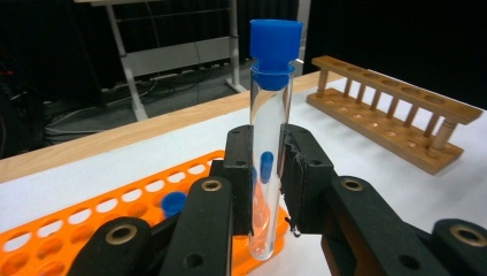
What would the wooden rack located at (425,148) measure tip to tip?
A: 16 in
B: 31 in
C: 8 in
C
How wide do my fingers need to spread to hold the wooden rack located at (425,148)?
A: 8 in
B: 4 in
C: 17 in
B
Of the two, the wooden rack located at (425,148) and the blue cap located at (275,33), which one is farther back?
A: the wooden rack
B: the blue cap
A
